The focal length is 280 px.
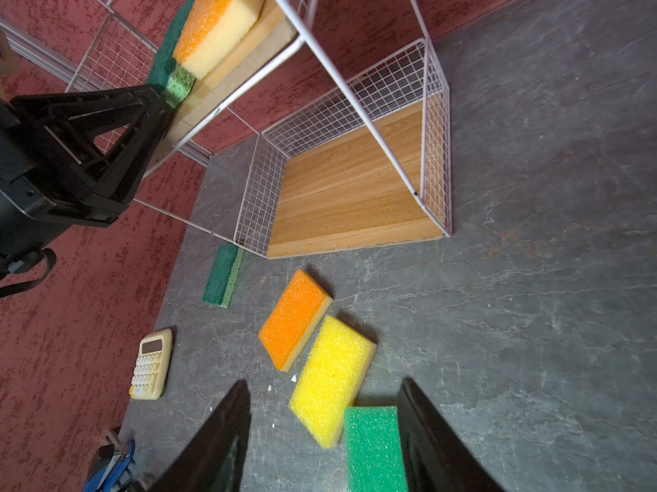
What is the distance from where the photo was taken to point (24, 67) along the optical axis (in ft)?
1.891

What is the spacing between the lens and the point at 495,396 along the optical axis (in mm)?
243

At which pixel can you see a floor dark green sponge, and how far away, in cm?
(223, 277), 52.6 cm

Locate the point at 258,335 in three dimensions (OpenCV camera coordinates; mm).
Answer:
(-107, 126, 416)

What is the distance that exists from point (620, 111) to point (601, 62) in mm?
58

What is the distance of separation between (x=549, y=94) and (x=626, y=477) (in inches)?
12.05

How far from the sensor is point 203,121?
0.626ft

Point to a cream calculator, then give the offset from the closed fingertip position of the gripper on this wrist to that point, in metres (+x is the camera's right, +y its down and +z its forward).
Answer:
(152, 364), offset (-0.377, 0.191, 0.493)

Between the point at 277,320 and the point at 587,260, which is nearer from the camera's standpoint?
the point at 587,260

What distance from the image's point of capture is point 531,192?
0.896 ft

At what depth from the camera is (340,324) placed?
34.0 cm

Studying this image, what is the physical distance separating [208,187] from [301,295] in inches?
20.74

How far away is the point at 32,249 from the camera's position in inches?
6.92

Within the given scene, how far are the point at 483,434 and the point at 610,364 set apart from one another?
0.105 metres

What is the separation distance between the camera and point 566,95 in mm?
280

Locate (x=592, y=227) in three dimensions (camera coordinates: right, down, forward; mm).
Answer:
(219, -14, 238)

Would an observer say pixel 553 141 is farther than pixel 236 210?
No

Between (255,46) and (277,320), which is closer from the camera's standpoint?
(255,46)

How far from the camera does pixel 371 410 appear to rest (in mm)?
284
